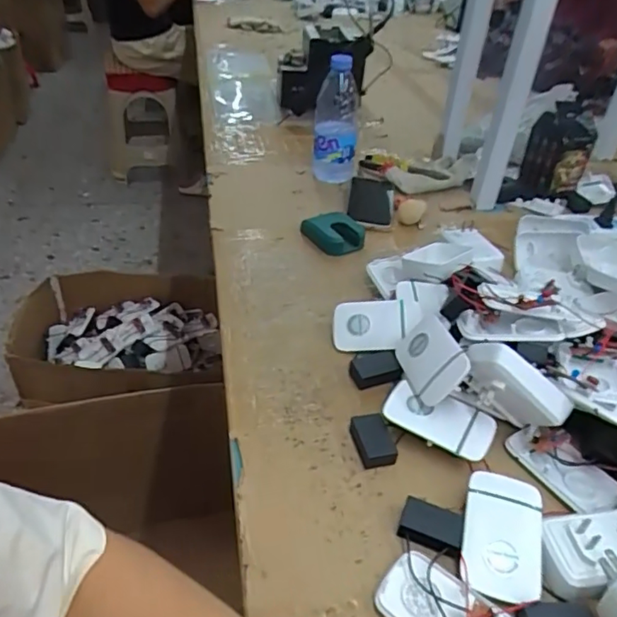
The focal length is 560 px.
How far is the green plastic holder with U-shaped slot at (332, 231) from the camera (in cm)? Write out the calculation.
Endpoints: (300, 232), (365, 232)
True size ≈ 9.1 cm
Size in pixels = 365 − 300 = 65 px
Distance = focal length × true size ÷ size in pixels = 560 × 9.1 ÷ 65 = 78.4 cm
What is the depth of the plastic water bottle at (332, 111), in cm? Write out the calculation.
Endpoints: (338, 54), (333, 183)
True size ≈ 21.6 cm
Size in pixels = √((338 − 333)² + (183 − 54)²) = 129 px
Distance = focal length × true size ÷ size in pixels = 560 × 21.6 ÷ 129 = 93.8 cm
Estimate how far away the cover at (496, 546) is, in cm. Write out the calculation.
Endpoints: (502, 475), (501, 601)
True size ≈ 9.8 cm
Size in pixels = √((502 − 501)² + (601 − 475)²) = 126 px
Distance = focal length × true size ÷ size in pixels = 560 × 9.8 ÷ 126 = 43.6 cm
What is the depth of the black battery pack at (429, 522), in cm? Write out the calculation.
Endpoints: (400, 514), (462, 537)
True size ≈ 5.2 cm
Size in pixels = √((462 − 400)² + (537 − 514)²) = 66 px
Distance = focal length × true size ÷ size in pixels = 560 × 5.2 ÷ 66 = 44.1 cm
